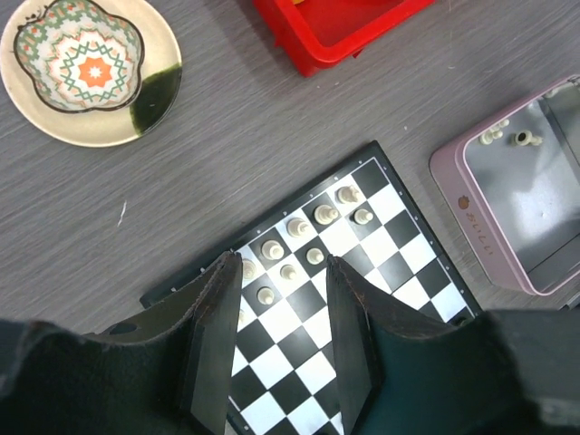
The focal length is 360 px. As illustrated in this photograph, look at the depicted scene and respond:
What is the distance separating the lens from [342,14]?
38.5cm

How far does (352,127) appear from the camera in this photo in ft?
1.257

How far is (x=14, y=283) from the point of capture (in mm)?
314

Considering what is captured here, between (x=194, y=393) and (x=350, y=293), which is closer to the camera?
(x=194, y=393)

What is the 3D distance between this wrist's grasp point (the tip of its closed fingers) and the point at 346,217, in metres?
0.221

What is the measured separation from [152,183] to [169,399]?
309mm

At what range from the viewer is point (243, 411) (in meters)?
0.335

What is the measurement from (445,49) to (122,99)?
0.355 m

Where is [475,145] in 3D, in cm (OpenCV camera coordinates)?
(21.4, -8.6, 40.9)

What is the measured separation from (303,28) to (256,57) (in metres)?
0.084

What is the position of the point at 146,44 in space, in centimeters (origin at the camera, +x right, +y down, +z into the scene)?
(-13.8, -16.7, 33.7)

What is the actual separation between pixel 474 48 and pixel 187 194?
0.372 meters

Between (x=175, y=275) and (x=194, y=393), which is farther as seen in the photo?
(x=175, y=275)

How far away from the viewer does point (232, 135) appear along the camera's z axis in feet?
1.171

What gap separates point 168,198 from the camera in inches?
13.49

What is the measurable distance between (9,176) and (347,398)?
0.357 m

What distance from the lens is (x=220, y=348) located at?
100 millimetres

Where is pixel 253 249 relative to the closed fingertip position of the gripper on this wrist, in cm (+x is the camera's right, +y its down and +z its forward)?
(-3.3, 1.1, 19.2)

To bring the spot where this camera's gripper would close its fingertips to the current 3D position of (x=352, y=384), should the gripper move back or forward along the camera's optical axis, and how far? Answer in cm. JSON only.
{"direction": "back", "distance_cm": 5.8}

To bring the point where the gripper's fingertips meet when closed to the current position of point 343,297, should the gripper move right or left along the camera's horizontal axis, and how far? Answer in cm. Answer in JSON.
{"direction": "right", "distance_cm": 1.9}

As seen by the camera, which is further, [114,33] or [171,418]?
[114,33]

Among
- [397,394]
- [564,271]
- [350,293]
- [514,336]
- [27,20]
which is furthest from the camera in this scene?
[564,271]

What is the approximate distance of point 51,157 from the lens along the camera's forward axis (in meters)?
0.323

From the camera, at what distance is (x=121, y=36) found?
315mm

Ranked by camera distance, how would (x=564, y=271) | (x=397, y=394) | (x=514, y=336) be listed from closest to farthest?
(x=514, y=336)
(x=397, y=394)
(x=564, y=271)

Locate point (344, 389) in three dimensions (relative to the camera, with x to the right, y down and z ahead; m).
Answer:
(0.016, 0.049, 0.103)

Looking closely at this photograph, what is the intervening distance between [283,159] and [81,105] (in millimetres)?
190
